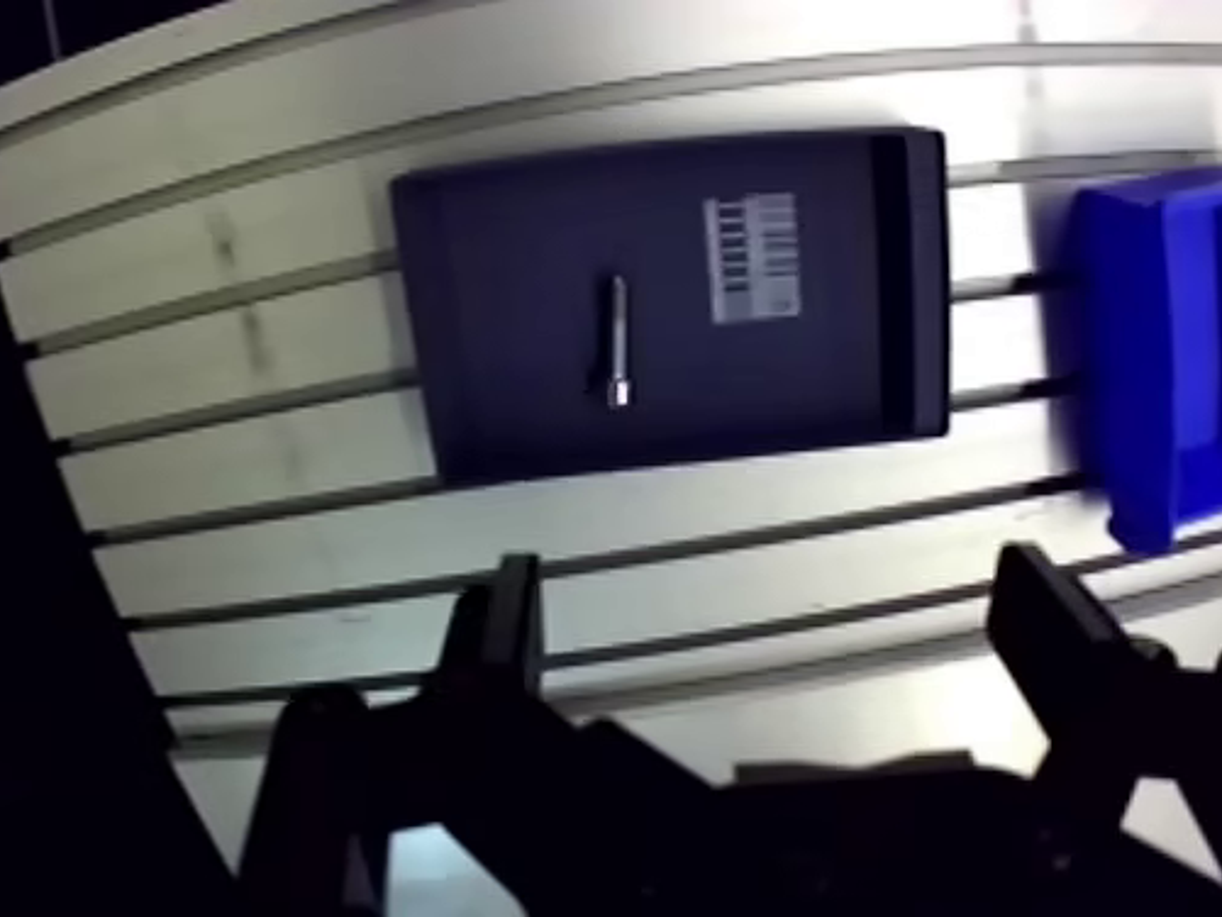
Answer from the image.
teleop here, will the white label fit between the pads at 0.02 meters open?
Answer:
No
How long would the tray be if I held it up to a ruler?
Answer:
0.208 meters
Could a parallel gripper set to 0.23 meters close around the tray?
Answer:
Yes
